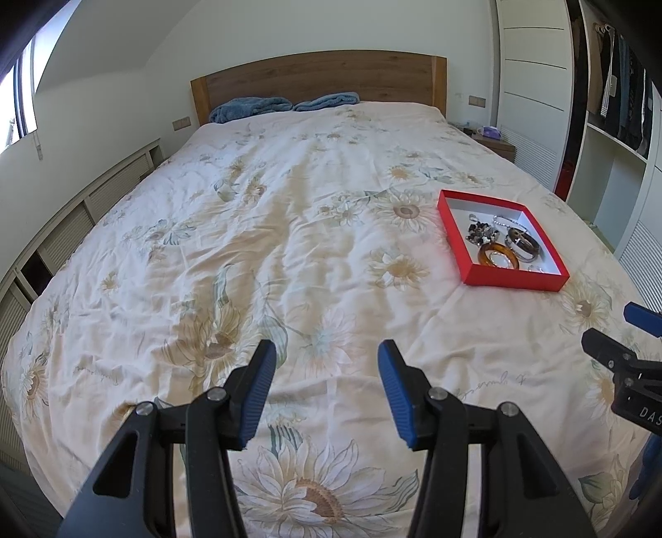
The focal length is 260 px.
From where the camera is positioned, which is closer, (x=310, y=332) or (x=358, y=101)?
(x=310, y=332)

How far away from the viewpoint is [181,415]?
6.4cm

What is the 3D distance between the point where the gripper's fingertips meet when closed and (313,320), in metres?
0.17

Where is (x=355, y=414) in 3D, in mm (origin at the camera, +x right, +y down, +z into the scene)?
(24, 120, 201)

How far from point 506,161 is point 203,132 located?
157.1cm

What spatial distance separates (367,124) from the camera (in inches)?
42.09

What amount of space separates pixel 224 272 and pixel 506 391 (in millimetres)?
398

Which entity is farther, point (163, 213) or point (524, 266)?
point (163, 213)

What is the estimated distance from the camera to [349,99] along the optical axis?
1.18 metres

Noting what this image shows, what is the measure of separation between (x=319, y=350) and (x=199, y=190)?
2.008 feet

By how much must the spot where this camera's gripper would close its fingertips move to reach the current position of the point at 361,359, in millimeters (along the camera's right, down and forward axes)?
(36, 49, 123)

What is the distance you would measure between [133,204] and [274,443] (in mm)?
944

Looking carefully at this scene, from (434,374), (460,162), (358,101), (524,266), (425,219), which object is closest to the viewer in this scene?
(434,374)

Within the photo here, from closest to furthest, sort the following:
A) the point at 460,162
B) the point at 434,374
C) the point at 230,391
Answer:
1. the point at 230,391
2. the point at 434,374
3. the point at 460,162

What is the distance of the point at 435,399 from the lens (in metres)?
0.07

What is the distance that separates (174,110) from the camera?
1426 mm

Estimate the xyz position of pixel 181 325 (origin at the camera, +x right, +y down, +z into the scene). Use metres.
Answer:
(-0.183, 0.058, 0.277)

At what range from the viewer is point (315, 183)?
1.856 ft

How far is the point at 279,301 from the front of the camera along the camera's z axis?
0.33 meters

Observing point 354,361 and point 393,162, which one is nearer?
point 354,361

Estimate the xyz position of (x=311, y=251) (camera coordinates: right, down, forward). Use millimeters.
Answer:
(-25, -43, 394)

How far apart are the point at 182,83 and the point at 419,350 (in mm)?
2232

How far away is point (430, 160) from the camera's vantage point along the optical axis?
0.66m

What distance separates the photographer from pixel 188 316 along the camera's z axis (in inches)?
11.42

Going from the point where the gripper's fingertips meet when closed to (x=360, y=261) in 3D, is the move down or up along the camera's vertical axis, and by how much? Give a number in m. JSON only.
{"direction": "up", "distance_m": 0.060}

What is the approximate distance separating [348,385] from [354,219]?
300mm

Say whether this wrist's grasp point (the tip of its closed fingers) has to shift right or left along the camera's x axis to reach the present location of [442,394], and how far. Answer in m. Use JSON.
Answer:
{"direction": "right", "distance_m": 0.038}
